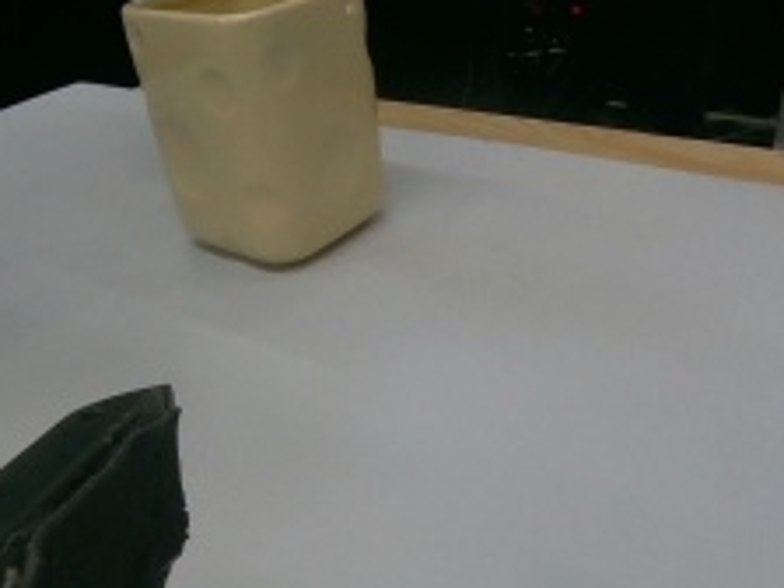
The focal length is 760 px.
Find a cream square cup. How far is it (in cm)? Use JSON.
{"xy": [246, 40], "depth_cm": 29.0}
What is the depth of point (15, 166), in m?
0.504
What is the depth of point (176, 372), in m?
0.299
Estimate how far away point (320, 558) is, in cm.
21.9
